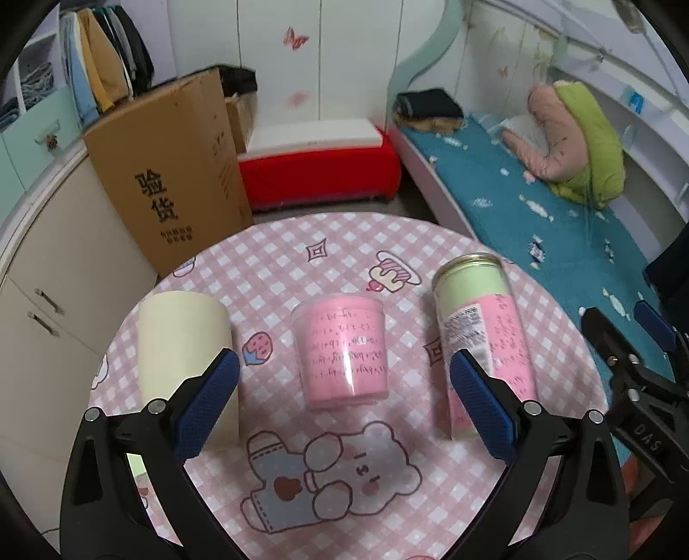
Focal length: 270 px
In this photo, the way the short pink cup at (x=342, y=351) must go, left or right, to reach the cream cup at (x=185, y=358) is left.
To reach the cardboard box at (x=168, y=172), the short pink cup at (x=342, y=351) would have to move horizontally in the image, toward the left.
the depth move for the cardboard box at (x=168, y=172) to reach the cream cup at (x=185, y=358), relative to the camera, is closer
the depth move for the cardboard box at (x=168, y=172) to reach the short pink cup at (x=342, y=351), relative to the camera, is closer
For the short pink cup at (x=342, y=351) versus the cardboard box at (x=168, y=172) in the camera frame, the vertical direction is down.
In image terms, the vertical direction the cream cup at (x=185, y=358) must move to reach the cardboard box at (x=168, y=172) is up.
